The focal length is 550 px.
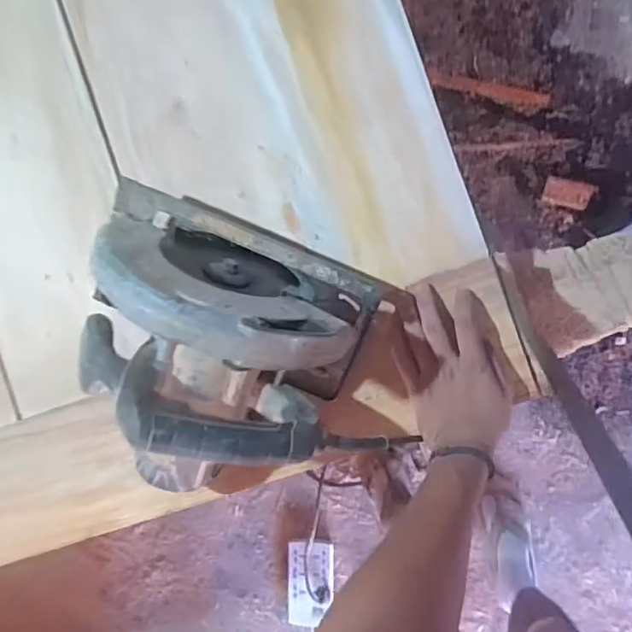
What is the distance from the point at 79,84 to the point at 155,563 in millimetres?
1225

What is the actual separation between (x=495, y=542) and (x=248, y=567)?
607 millimetres

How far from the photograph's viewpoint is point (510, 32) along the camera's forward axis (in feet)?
4.347

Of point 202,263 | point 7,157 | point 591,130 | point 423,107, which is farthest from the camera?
point 591,130

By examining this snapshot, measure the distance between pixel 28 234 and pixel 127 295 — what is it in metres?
0.303

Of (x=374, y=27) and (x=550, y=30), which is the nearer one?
(x=374, y=27)

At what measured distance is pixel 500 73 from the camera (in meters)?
1.332

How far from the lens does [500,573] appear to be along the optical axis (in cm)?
121.8

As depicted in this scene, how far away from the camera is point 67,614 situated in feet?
4.783

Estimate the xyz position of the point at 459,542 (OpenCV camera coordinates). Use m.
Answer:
(0.107, 0.170, 0.412)

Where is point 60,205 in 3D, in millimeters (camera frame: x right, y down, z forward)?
(-289, -125, 622)

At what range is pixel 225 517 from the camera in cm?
140.3

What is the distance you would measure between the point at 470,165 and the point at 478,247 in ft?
2.791

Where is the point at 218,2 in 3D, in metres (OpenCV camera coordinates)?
(-0.108, -0.346, 0.606)

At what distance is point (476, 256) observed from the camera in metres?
0.560

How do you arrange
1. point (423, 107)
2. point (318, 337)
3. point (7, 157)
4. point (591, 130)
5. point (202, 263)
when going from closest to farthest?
point (318, 337)
point (202, 263)
point (423, 107)
point (7, 157)
point (591, 130)

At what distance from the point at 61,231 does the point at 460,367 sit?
18.30 inches

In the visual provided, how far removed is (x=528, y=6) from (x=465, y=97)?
254 millimetres

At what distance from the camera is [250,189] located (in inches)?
23.34

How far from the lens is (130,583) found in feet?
4.734

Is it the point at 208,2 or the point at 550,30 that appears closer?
the point at 208,2

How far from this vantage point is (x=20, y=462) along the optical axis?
642mm

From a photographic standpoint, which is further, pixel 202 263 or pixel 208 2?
pixel 208 2
